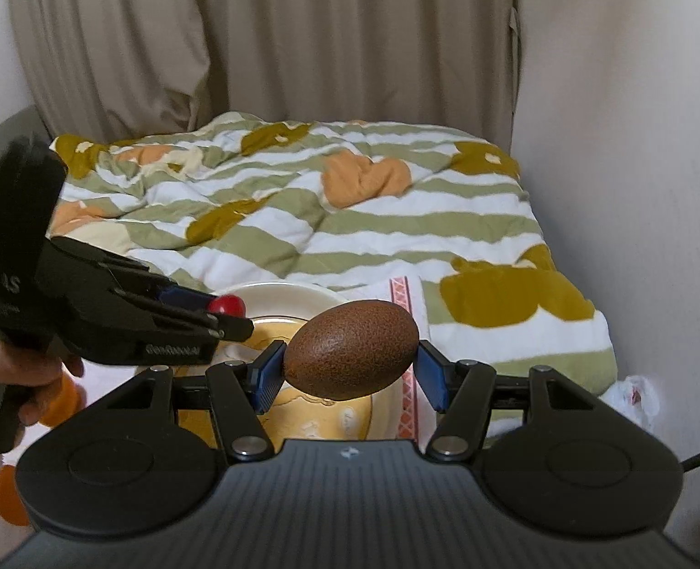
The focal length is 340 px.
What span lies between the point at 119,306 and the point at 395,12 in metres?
1.226

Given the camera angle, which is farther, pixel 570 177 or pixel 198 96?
pixel 198 96

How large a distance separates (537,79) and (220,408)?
1121 millimetres

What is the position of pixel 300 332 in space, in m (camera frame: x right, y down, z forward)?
(-0.019, 0.019, 0.133)

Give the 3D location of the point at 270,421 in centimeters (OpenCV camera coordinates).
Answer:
(-5.7, 10.0, 22.9)

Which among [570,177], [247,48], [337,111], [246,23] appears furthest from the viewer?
[337,111]

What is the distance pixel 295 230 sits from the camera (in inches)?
25.93

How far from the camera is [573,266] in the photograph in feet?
2.444

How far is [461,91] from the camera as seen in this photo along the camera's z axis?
3.611 feet

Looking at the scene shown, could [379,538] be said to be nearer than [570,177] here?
Yes

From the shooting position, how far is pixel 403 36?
3.138ft

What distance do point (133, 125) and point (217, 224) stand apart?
0.918 metres

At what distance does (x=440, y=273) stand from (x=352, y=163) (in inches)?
16.47

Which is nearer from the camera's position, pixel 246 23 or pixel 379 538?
pixel 379 538

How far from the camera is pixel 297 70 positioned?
109.4cm

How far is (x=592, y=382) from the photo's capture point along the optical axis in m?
0.339

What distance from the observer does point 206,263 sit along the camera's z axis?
57.0 cm

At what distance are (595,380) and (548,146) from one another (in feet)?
2.447

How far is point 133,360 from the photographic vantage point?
13.0 cm

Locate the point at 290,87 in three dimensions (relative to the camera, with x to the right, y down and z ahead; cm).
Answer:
(-23.0, -75.8, 115.3)

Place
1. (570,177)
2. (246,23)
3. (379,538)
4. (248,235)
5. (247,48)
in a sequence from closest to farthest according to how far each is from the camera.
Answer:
(379,538)
(248,235)
(570,177)
(246,23)
(247,48)

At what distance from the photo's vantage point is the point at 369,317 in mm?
130

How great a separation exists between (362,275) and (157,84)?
1.199m
